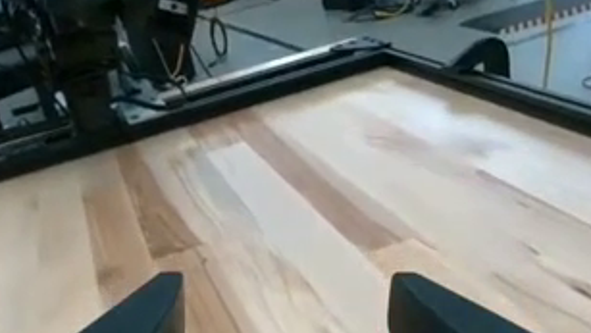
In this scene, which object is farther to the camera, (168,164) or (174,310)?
(168,164)

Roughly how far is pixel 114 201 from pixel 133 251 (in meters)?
0.114

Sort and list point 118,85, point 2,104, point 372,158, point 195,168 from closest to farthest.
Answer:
1. point 372,158
2. point 195,168
3. point 118,85
4. point 2,104

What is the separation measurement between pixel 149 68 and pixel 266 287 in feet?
0.916

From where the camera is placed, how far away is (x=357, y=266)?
1.334 ft

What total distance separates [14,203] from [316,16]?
4500 millimetres

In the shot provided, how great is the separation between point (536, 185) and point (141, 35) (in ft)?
1.154

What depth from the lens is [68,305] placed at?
42.0 centimetres

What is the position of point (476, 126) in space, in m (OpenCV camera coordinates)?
(0.162, -0.036, 0.589)

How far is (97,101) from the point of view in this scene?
2.275 feet

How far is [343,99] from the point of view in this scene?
0.732 meters

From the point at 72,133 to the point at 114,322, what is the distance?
688 mm

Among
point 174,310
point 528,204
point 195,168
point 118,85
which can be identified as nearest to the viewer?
point 174,310

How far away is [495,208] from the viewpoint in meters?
0.446

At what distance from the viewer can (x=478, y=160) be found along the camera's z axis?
0.521 meters

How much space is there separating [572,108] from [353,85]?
0.280 metres

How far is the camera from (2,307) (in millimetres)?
431

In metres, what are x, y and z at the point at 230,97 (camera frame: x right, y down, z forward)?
(-0.081, -0.083, 0.757)

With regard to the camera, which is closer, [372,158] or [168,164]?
[372,158]

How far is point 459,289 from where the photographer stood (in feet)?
1.209

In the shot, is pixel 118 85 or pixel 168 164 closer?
pixel 168 164

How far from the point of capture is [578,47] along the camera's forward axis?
129.77 inches

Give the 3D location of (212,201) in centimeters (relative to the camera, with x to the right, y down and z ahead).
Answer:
(-7.3, 3.0, 53.8)
